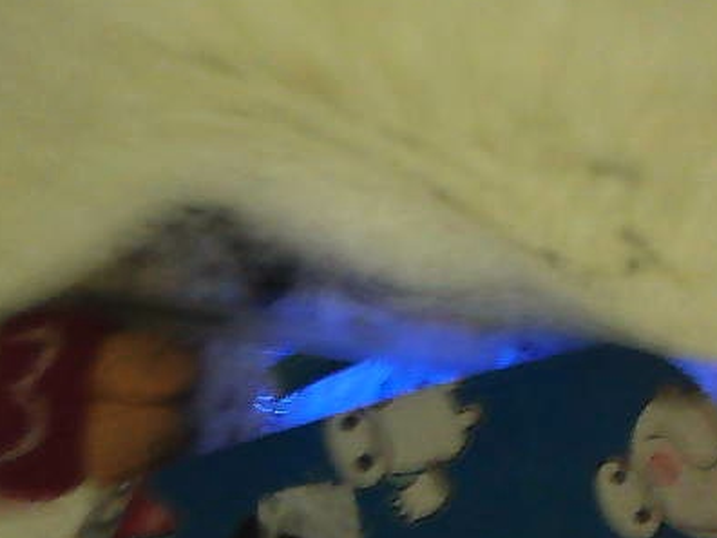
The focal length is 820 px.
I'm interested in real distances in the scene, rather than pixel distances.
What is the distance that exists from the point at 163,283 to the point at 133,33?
0.07 m

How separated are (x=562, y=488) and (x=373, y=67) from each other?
11.0 centimetres

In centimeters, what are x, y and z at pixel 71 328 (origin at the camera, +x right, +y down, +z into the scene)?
(-7.5, 1.5, 21.5)

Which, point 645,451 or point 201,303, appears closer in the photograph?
point 645,451

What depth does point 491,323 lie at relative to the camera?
0.694ft

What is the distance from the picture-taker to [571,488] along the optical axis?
0.543ft

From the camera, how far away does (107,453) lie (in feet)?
0.67

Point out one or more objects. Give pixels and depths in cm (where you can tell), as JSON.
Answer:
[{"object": "canvas bag", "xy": [335, 49], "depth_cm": 20.8}, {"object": "dark blue glasses case", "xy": [516, 500]}]

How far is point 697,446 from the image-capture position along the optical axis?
0.560ft

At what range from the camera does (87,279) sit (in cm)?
22.3

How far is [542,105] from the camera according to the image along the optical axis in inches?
8.41

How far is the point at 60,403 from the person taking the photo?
206 mm

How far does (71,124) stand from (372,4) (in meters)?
0.08

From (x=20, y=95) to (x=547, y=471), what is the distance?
0.510ft

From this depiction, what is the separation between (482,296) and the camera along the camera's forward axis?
8.30 inches

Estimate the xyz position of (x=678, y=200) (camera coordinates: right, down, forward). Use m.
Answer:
(0.083, -0.018, 0.215)
